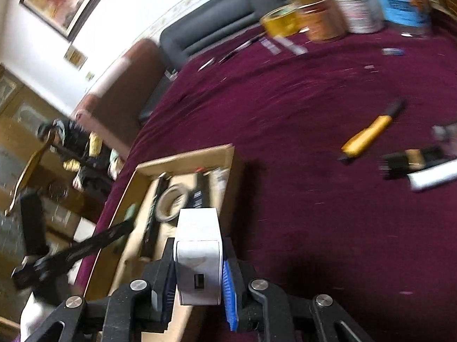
Question: the white box how wide
Answer: Around 25 millimetres

